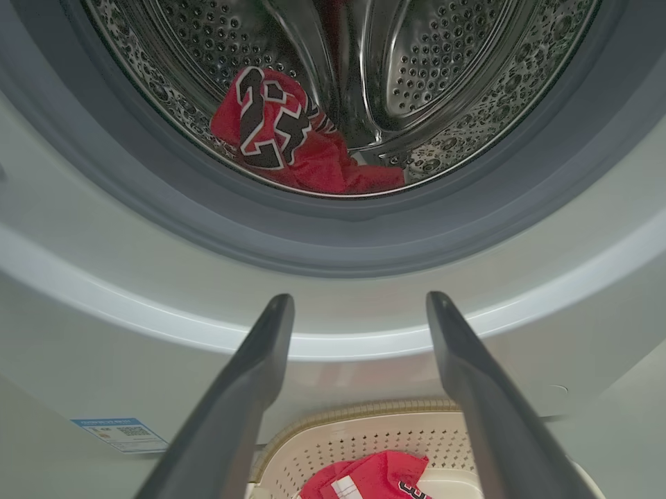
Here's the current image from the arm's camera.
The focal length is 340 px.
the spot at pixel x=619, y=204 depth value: 19 centimetres
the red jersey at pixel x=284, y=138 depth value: 24 centimetres
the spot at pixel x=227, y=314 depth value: 24 centimetres
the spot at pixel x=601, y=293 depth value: 22 centimetres
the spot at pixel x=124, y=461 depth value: 40 centimetres
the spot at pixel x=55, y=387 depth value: 27 centimetres
